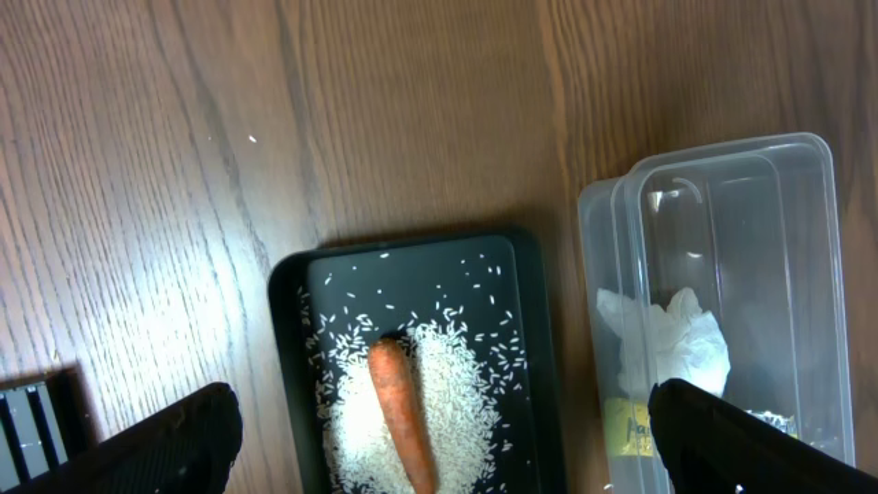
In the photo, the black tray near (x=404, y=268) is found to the left of the gripper.
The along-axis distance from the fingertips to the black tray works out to 22.5 cm.
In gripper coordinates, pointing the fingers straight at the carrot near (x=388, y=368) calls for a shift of 3.7 cm to the left and 14.5 cm down.
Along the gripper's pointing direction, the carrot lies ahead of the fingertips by 17.7 cm.
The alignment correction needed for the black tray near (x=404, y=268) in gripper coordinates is 2.8 cm to the left and 9.0 cm down.
